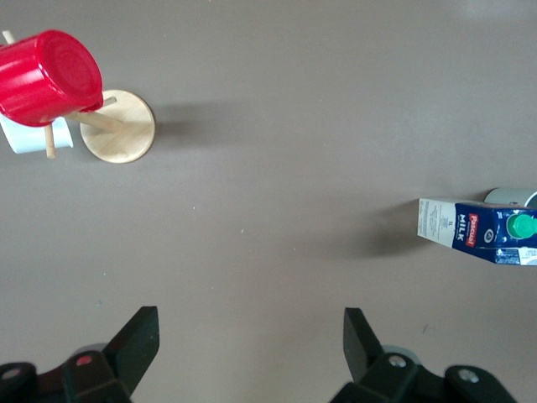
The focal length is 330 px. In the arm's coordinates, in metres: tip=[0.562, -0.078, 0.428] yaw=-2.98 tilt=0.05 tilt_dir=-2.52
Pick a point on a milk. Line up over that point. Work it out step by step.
Milk: pixel (482, 231)
Going straight down, the gripper lands at: (254, 224)
Gap right in the image ≈ 0.312 m
Gap up in the image ≈ 0.002 m
Image right, in the arm's axes = (cos(yaw), sin(yaw)) = (cos(-2.98), sin(-2.98)) = (-0.987, -0.161)
Image up, in the arm's axes = (-sin(yaw), cos(yaw)) = (0.161, -0.987)
Move = gap right * image right + gap up * image up = 0.312 * (-0.987, -0.161) + 0.002 * (0.161, -0.987) = (-0.308, -0.052) m
New position = tip + move = (0.562, -0.078) + (-0.308, -0.052) = (0.254, -0.130) m
Distance to move = sqrt((-0.308)^2 + (-0.052)^2) = 0.312 m
Lined up before moving (within 0.02 m)? 0.312 >= 0.02, so no
